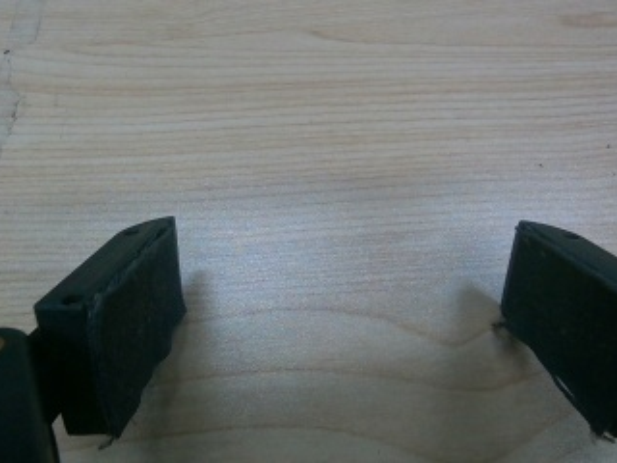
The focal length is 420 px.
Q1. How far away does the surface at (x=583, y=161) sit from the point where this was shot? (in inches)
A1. 5.1 inches

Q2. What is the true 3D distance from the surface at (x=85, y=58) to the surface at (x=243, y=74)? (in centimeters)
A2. 5.7 centimeters

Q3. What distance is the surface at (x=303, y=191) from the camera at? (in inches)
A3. 4.9 inches

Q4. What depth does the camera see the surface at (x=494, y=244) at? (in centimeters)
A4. 11.8 centimeters

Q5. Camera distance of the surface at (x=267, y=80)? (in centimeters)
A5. 14.2 centimeters

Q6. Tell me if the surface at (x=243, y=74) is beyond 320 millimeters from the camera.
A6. no

